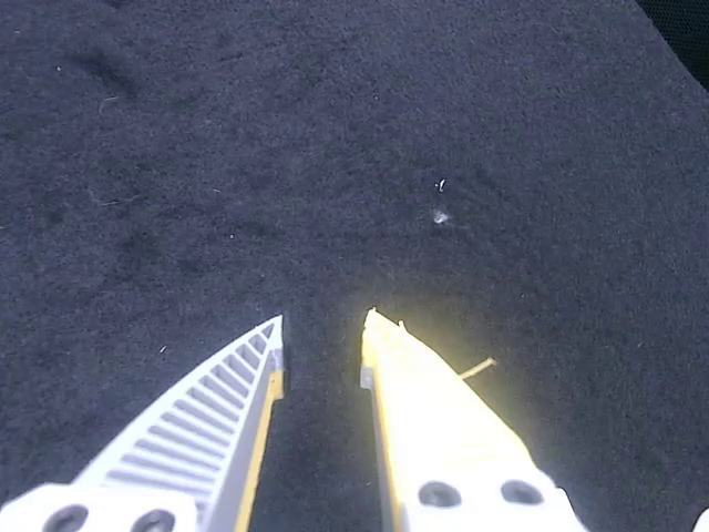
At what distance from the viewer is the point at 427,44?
0.274 meters

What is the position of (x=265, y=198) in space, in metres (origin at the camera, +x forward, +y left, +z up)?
(0.205, 0.036, 0.028)

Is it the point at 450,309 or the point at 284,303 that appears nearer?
the point at 284,303

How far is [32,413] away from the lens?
15.1 centimetres

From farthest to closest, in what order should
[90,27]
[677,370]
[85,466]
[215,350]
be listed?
[677,370] > [90,27] > [215,350] > [85,466]

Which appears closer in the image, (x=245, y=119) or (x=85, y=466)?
(x=85, y=466)

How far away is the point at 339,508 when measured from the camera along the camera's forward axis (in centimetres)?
17.3

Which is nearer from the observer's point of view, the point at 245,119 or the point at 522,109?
the point at 245,119

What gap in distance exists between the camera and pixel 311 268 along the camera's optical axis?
0.661 feet

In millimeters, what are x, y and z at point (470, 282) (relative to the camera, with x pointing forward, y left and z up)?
(228, -53, -7)

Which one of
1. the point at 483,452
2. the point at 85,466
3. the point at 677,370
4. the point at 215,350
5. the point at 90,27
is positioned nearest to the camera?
the point at 483,452

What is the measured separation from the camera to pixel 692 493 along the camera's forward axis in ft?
0.755

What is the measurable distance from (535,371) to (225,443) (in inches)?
6.56

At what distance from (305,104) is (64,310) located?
13.1 cm

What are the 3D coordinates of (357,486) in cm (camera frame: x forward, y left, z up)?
(17.8, -0.1, -7.8)

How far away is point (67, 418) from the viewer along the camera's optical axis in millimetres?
154

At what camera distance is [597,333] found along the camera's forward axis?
0.245 meters

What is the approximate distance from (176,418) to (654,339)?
245 millimetres

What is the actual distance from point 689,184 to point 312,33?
24.7 cm

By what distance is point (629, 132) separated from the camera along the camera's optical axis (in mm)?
310

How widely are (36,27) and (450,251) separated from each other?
0.632 feet

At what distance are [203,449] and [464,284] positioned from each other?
0.515 ft

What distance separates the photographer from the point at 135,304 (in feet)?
0.567
